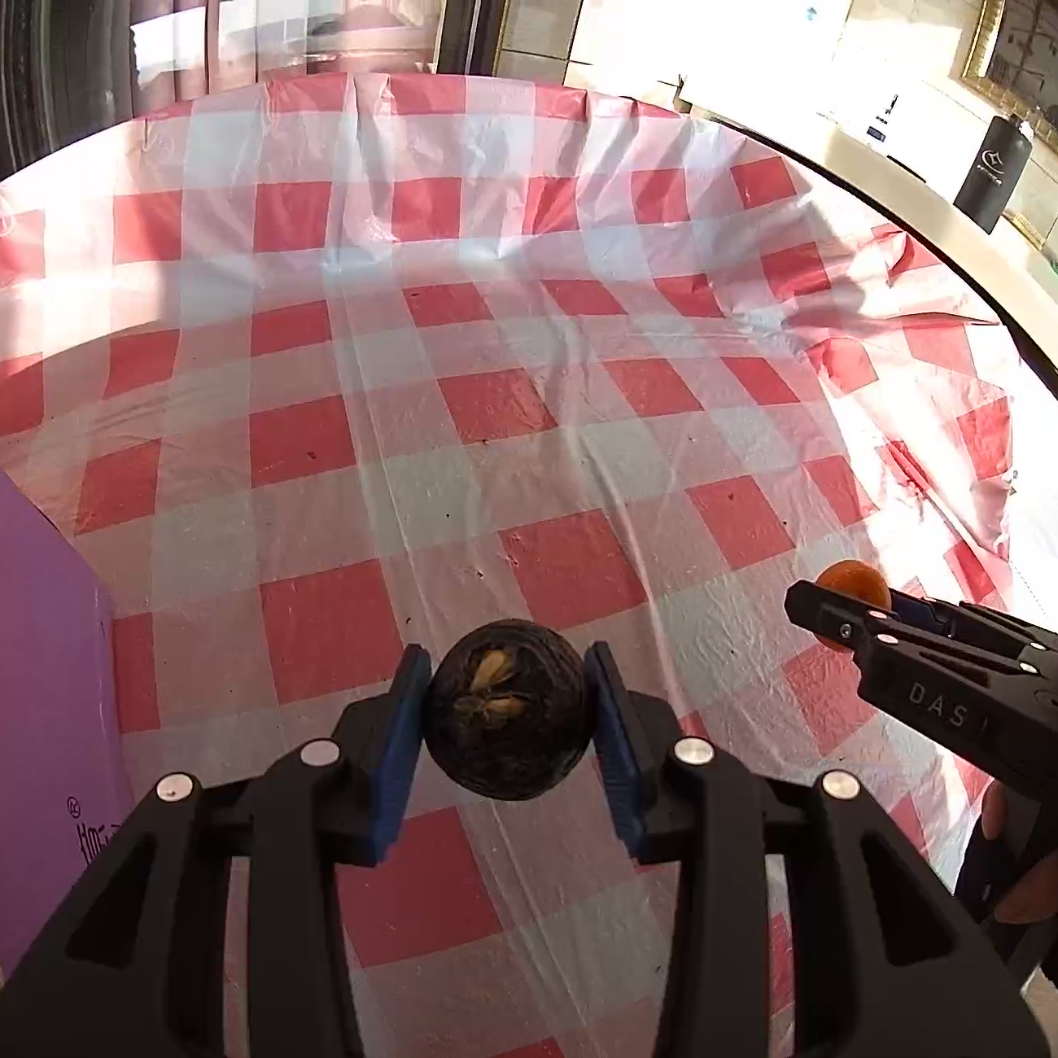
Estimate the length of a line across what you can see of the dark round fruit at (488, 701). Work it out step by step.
Real size ~ 3.7 cm
Endpoints: (431, 679), (589, 741)
Apparent size = sqrt((589 - 431)**2 + (741 - 679)**2) = 170 px
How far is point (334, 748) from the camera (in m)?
0.07
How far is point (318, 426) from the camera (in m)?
0.26
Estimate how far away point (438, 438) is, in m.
0.27
